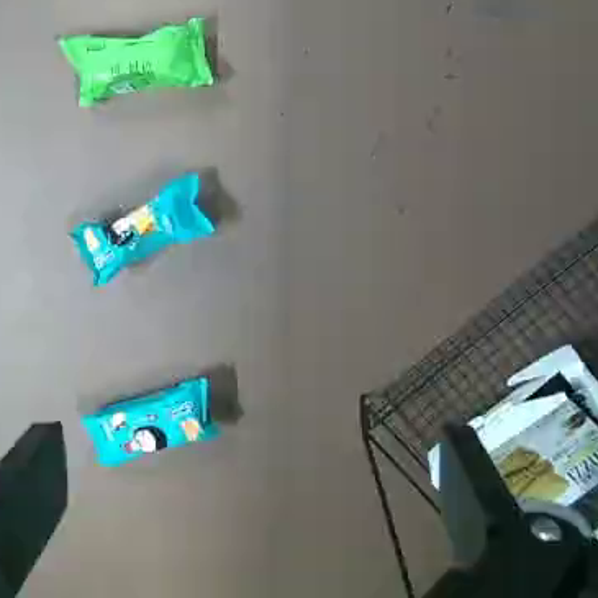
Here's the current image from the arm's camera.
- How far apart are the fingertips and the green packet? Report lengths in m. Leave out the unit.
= 0.420
